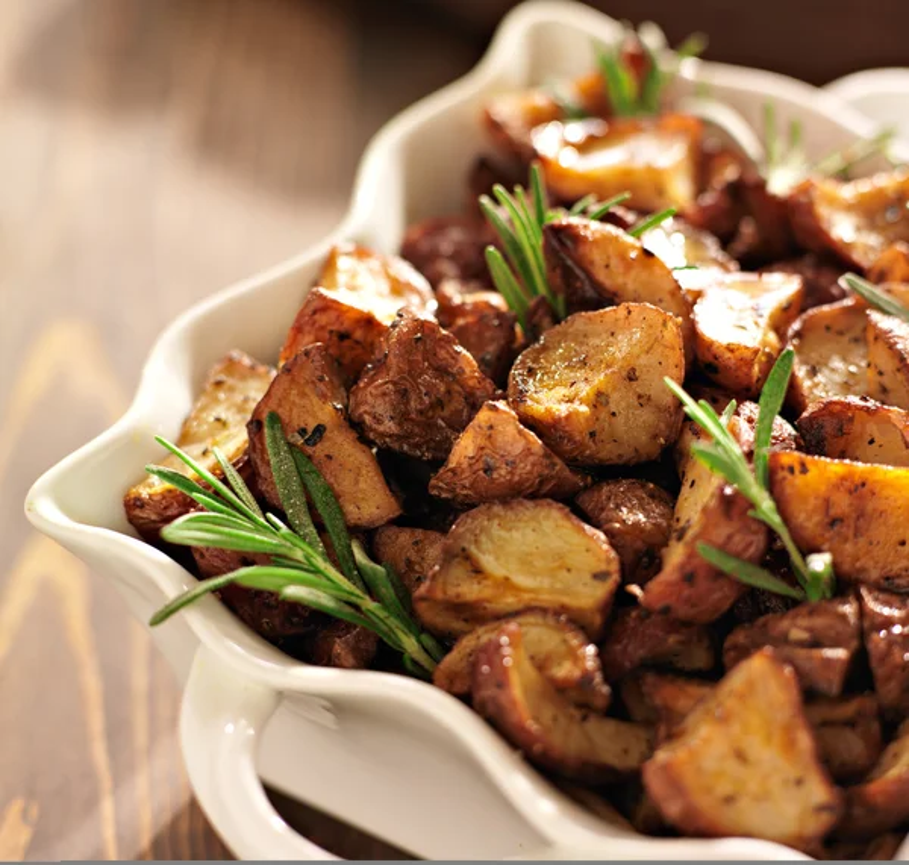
distance camera to the golden brown potato chunk at (520,568) (centimetres) ... 32
